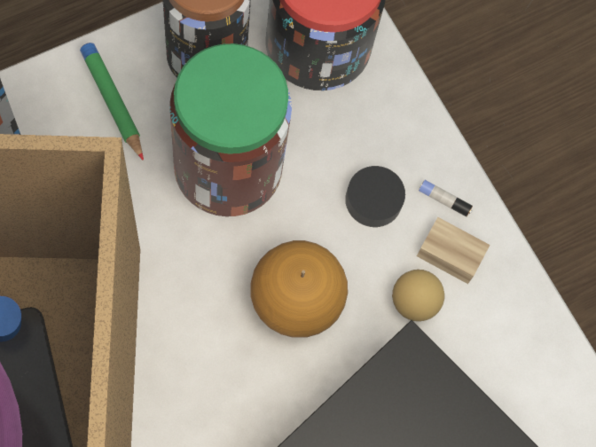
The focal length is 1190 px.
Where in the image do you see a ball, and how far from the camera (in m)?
(418,295), 0.894 m

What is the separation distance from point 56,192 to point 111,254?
10.8 cm

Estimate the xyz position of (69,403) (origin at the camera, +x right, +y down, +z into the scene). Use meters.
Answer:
(-0.170, 0.134, 0.884)

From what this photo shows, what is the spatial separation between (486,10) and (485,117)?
18.4 centimetres

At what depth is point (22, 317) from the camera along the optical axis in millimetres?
895

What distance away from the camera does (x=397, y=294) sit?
903mm

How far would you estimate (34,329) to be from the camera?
892 millimetres

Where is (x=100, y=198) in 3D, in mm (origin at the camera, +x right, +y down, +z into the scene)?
(-132, -17, 796)

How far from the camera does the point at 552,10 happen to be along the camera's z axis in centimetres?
187.9

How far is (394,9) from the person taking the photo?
6.101 ft

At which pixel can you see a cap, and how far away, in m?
(375, 196), 0.941 m

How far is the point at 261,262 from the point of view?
2.897 ft

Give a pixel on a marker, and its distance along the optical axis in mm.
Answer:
[112,97], 958 mm

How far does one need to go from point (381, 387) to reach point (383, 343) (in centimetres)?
10.1

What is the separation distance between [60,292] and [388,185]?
26.9 cm

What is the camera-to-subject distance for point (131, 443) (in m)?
0.88

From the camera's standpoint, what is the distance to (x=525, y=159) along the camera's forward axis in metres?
1.79

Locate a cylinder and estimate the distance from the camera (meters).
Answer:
(0,318), 0.865 meters
